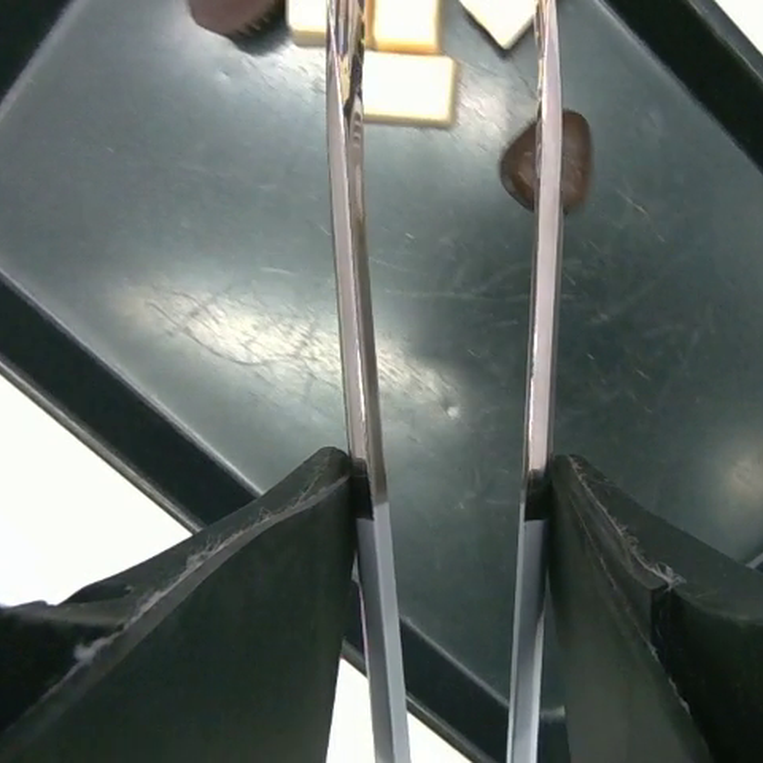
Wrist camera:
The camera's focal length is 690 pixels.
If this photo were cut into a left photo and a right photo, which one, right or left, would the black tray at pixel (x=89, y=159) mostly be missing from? right
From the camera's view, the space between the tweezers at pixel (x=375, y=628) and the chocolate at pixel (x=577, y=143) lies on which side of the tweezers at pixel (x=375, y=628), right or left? right
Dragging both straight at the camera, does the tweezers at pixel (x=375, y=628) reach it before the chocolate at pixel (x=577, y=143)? yes
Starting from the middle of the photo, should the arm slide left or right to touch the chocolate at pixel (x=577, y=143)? right
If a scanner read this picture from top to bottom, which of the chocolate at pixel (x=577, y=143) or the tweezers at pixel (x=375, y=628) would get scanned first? the chocolate
